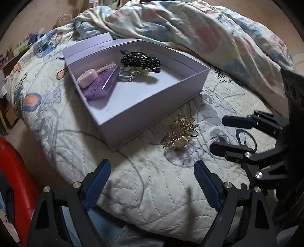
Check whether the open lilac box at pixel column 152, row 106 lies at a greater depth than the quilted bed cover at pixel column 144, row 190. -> yes
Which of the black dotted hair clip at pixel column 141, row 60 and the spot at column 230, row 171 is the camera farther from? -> the black dotted hair clip at pixel column 141, row 60
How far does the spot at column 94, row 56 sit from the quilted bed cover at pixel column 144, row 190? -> approximately 0.299 m
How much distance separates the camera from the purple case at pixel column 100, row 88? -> approximately 0.182 m
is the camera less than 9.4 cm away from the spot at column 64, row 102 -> no
